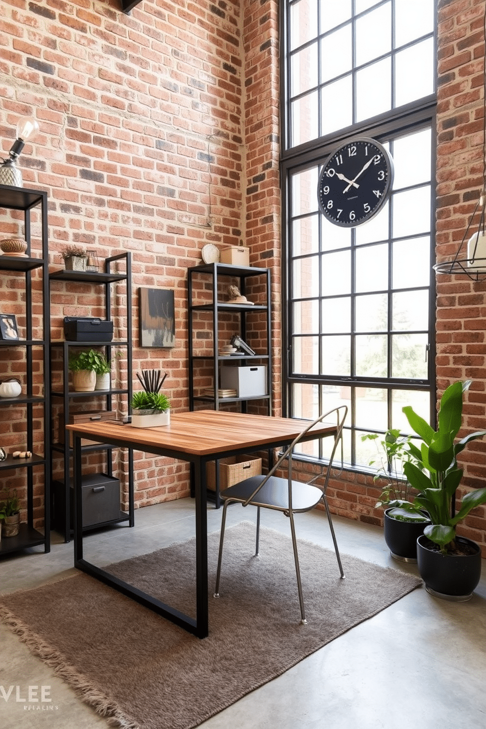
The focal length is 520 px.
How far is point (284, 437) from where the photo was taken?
239 centimetres

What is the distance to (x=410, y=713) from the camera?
170cm

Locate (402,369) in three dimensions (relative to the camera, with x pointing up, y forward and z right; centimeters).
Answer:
(-3, 344, 105)

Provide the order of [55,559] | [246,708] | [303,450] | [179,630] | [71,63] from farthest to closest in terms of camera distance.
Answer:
1. [303,450]
2. [71,63]
3. [55,559]
4. [179,630]
5. [246,708]

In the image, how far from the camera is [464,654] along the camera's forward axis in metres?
2.02

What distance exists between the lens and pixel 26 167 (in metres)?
3.34

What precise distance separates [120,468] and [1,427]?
2.97ft

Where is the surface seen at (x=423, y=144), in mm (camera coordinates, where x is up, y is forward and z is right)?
(1399, 3340, 1149)

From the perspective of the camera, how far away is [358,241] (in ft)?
12.3

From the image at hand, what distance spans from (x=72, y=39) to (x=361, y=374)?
301cm

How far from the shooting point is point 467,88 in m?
2.95

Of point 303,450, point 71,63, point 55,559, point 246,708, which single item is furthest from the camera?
point 303,450

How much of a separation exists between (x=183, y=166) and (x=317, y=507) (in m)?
2.83

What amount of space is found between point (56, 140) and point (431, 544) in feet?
10.9

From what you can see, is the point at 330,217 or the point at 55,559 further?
the point at 330,217

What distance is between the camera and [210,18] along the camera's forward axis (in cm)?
433

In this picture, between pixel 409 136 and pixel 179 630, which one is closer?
pixel 179 630

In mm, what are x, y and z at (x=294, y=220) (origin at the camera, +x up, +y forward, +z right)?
(1178, 4297, 423)

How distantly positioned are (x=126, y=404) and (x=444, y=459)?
7.39 ft

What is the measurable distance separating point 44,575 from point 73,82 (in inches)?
122

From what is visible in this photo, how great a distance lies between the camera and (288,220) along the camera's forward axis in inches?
170

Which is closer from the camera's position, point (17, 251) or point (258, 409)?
point (17, 251)

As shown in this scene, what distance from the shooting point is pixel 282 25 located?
429cm
